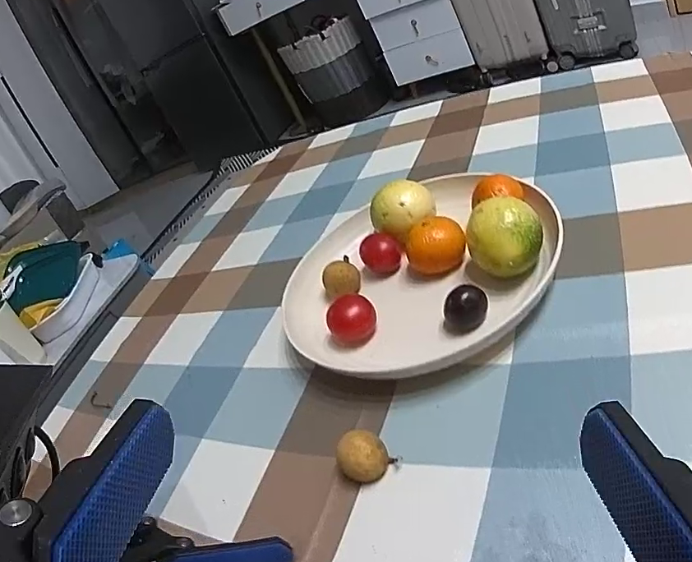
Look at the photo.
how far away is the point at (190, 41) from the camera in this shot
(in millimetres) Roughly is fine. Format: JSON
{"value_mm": 2396}
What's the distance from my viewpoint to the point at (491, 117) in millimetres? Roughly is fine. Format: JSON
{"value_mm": 579}
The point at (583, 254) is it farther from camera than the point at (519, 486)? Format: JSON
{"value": true}
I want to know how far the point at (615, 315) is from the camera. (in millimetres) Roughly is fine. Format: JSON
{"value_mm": 283}
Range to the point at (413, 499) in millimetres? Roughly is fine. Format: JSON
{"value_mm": 254}
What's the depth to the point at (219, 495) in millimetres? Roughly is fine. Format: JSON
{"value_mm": 313}
